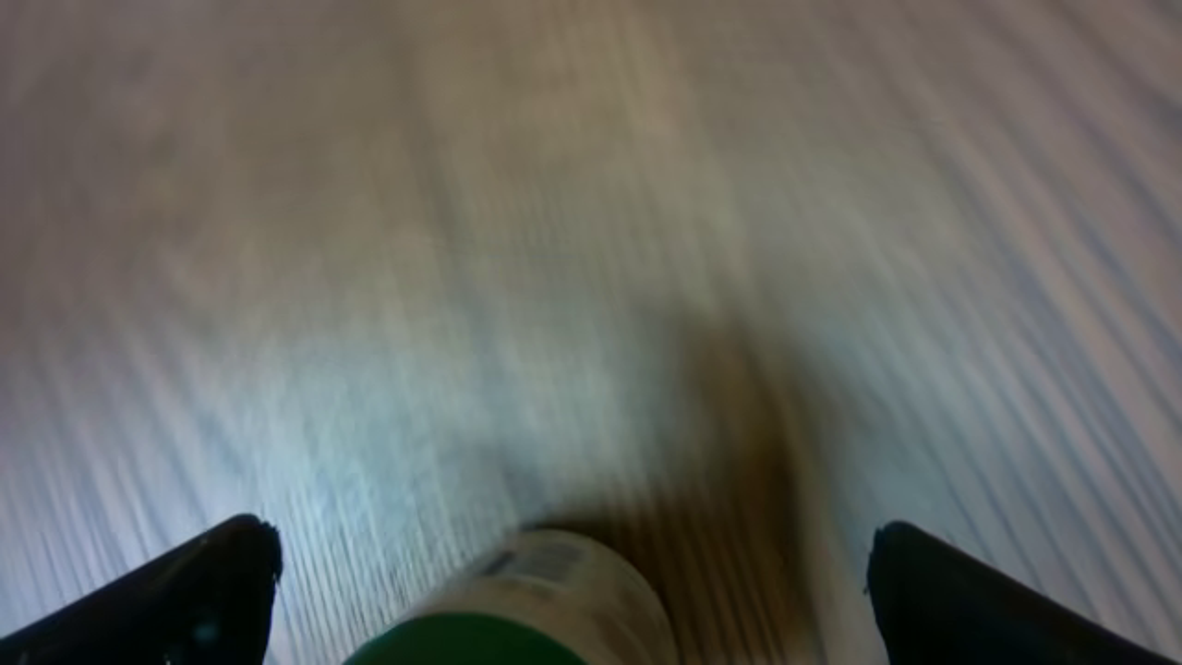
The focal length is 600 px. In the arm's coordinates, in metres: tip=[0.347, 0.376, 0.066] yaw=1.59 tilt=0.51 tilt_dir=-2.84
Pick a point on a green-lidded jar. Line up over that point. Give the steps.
Green-lidded jar: pixel (551, 582)
Spot straight below the gripper: (626, 473)
Offset right in the image ≈ -0.011 m
Offset up in the image ≈ -0.016 m
Image right, in the arm's axes = (cos(yaw), sin(yaw)) = (cos(1.59), sin(1.59)) = (-0.019, 1.000)
Image up, in the arm's axes = (-sin(yaw), cos(yaw)) = (-1.000, -0.019)
Move = offset right * image right + offset up * image up = -0.011 * (-0.019, 1.000) + (-0.016) * (-1.000, -0.019) = (0.016, -0.011) m
New position = tip + move = (0.347, 0.376) + (0.016, -0.011) = (0.363, 0.365) m
Length of the move = sqrt(0.016^2 + (-0.011)^2) = 0.019 m
Lined up already (within 0.02 m)? 0.019 < 0.02, so yes
